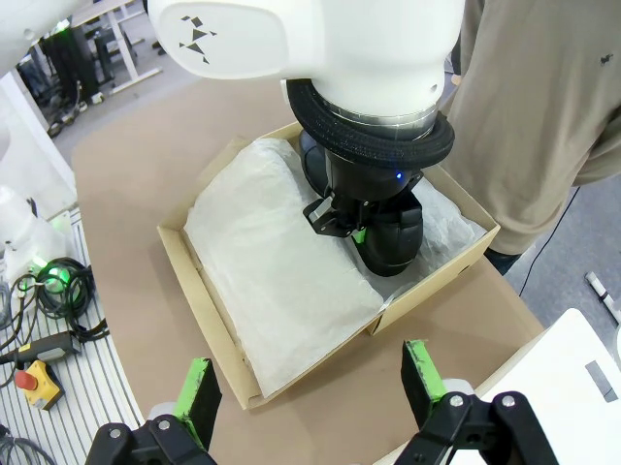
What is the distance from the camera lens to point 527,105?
37.7 centimetres

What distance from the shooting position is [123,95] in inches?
85.32

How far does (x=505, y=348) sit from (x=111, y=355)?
0.69m

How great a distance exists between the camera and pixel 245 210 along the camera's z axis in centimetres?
47.5

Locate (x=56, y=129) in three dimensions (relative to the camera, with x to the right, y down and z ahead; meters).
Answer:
(-1.827, -0.840, 2.055)

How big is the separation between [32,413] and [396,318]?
0.76 meters

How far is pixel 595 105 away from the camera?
0.29m

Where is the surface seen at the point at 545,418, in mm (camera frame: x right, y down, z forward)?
(265, 193, 291)

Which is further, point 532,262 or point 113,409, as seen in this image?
point 532,262

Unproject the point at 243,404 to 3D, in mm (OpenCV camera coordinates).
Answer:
(-83, 216, 436)

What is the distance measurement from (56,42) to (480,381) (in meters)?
2.83

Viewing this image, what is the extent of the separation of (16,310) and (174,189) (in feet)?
1.63

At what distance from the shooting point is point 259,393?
461 millimetres

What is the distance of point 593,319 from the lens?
103.6cm

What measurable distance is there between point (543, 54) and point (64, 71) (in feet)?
9.16

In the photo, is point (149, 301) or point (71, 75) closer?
point (149, 301)

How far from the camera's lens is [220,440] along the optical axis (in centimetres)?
43.7

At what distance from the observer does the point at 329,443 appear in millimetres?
414

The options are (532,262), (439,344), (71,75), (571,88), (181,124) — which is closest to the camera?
(571,88)

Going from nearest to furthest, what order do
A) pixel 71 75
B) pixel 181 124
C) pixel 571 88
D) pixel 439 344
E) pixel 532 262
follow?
pixel 571 88, pixel 439 344, pixel 181 124, pixel 532 262, pixel 71 75

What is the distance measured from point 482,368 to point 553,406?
13.1 centimetres

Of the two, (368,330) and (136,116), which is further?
(136,116)

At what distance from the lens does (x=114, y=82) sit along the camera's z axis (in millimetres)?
2282
